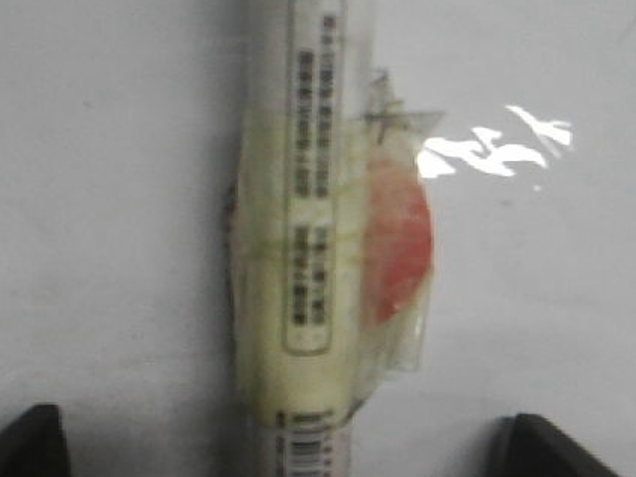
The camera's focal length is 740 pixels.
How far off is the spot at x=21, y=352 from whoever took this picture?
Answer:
0.117 metres
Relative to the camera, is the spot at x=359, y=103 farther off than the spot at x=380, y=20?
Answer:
no
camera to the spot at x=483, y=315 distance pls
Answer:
0.123 metres
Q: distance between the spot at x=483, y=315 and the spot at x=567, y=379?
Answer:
0.019 metres
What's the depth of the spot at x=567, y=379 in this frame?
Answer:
0.127 metres
